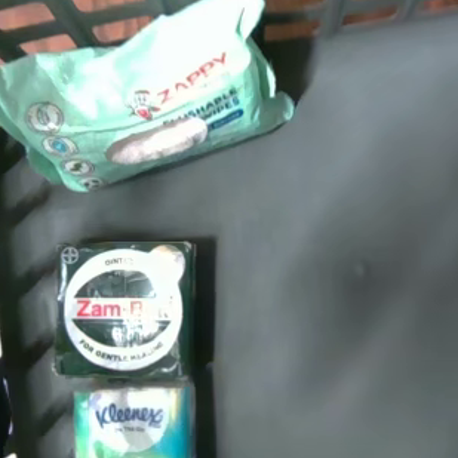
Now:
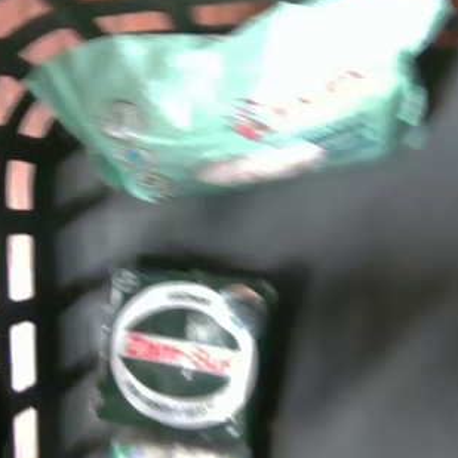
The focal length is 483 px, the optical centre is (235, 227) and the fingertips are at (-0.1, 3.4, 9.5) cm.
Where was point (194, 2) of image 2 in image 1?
[92, 23]
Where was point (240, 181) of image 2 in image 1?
[147, 158]
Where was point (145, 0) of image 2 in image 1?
[54, 26]
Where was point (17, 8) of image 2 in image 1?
out of view
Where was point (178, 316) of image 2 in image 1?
[116, 278]
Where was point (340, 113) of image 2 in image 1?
[210, 90]
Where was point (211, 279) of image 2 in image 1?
[140, 244]
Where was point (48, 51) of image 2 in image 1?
out of view
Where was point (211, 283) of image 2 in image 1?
[140, 247]
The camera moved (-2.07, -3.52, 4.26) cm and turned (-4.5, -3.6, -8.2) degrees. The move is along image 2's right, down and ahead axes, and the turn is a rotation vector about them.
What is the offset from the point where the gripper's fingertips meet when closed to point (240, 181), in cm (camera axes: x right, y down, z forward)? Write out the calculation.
In image 1: (147, 158)
Lens distortion: small
With the camera's turn undone = (147, 158) rotated by (4.5, 3.6, 8.2) degrees = (190, 110)
Disparity in y = 110 - 181 = -71 px
Pixels from centre = 110 - 227 = -117 px
Depth = (focal length × move down - pixels from centre × move ahead) / disparity = (483 × (-3.52) - (-117) × 4.26) / (-71) = (-1700.16 - (-498.42)) / (-71) = -1201.74 / (-71) = 16.9 cm
Right of the camera = (x - centre x) × depth / focal length = (240 - 235) × 16.9 / 483 = 0.2 cm
Down from the camera = (y - centre y) × depth / focal length = (181 - 227) × 16.9 / 483 = -1.6 cm
From the fingertips = (right, down, depth) - fingertips = (0.2, -1.6, 16.9) - (-0.1, 3.4, 9.5) = (0.3, -5.0, 7.4) cm
Between the fingers? no
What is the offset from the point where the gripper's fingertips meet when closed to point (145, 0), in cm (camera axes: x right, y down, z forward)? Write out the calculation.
In image 1: (54, 26)
Lens distortion: small
With the camera's turn undone = (54, 26) rotated by (4.5, 3.6, 8.2) degrees = (115, -38)
Disparity in y = -38 - 0 = -38 px
Pixels from centre = -38 - 227 = -265 px
Depth = (focal length × move down - pixels from centre × move ahead) / disparity = (483 × (-3.52) - (-265) × 4.26) / (-38) = (-1700.16 - (-1128.9)) / (-38) = -571.26 / (-38) = 15.0 cm
Right of the camera = (x - centre x) × depth / focal length = (145 - 235) × 15.0 / 483 = -2.8 cm
Down from the camera = (y - centre y) × depth / focal length = (0 - 227) × 15.0 / 483 = -7.0 cm
From the fingertips = (right, down, depth) - fingertips = (-2.8, -7.0, 15.0) - (-0.1, 3.4, 9.5) = (-2.7, -10.4, 5.5) cm
Between the fingers? no
